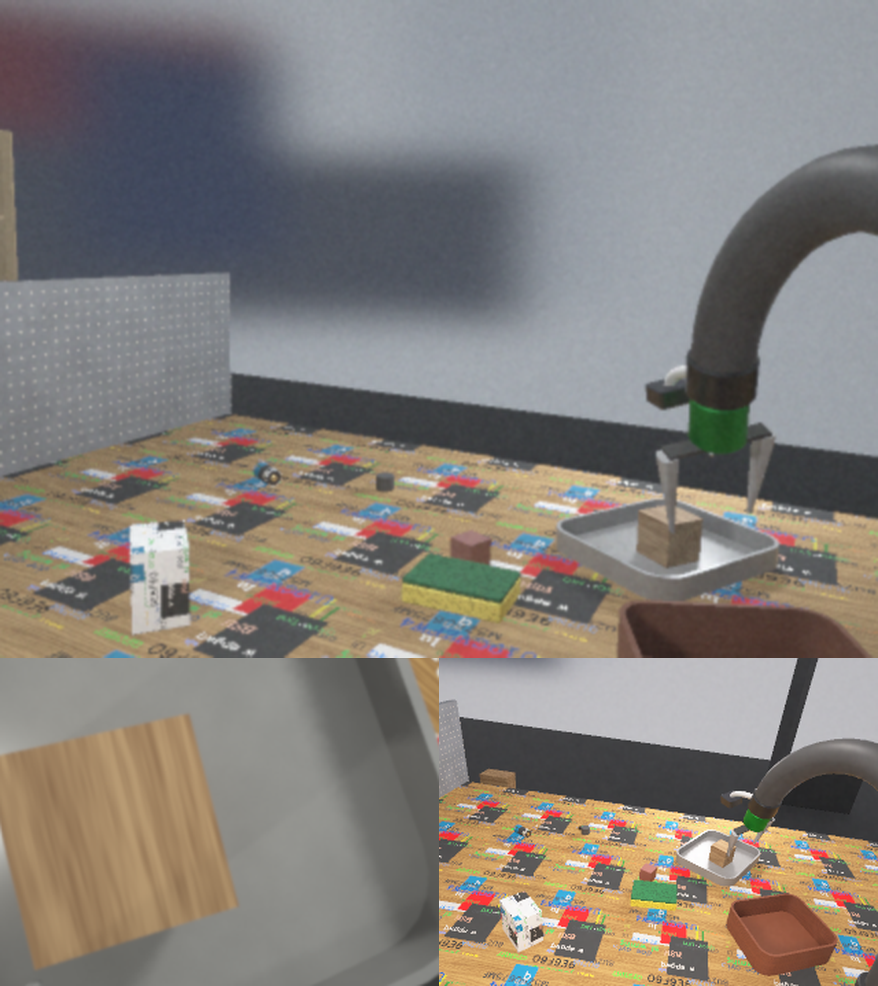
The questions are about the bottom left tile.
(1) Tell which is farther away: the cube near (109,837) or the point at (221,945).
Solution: The point at (221,945).
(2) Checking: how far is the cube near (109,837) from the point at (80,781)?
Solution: About 1.6 centimeters.
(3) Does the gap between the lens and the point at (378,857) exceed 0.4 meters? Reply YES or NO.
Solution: NO
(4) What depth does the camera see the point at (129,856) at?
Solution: Approximately 13.5 centimeters.
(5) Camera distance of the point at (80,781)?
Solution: Roughly 13.2 centimeters from the viewpoint.
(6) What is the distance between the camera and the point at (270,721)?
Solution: Close to 19.9 centimeters.
